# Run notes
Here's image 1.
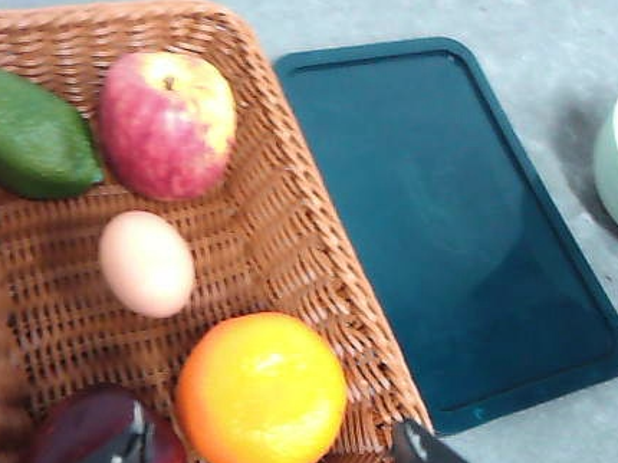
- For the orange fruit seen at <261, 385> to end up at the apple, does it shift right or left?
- Left
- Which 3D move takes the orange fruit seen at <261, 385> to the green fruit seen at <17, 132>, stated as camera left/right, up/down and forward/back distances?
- Left 4.7 inches, then up 4.6 inches, then forward 1.5 inches
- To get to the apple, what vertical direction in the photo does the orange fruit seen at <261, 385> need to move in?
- Up
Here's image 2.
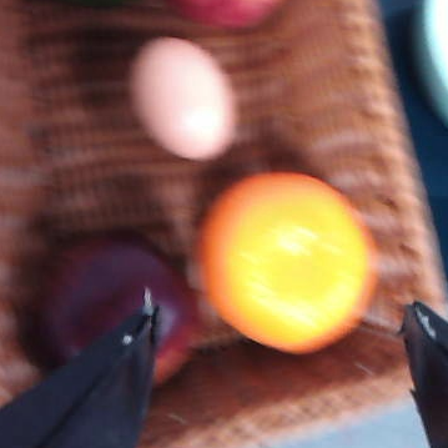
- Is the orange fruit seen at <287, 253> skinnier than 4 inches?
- Yes
